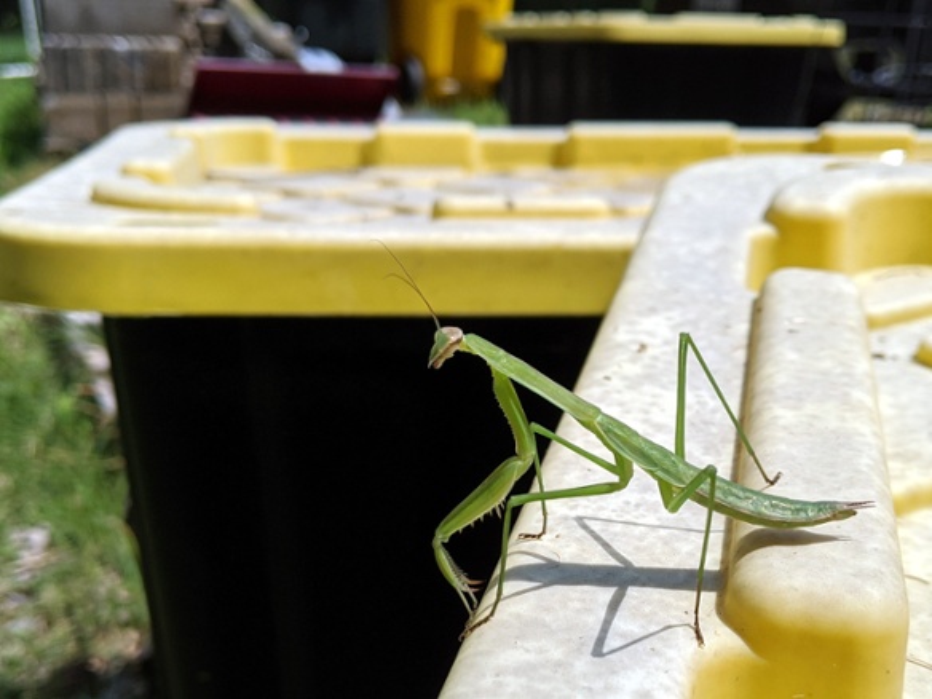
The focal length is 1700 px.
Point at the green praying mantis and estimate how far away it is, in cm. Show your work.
Position in the image: (621, 463)
Opposite edges: (430, 367), (851, 516)
Size in pixels = sqrt((851 - 430)**2 + (516 - 367)**2) = 447 px
Physical size ~ 7.5 cm
Distance = focal length * physical size / size in pixels = 1700 * 7.5 / 447 = 28.5 cm
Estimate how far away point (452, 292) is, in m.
0.370
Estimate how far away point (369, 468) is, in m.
0.374
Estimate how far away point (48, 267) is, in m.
0.367
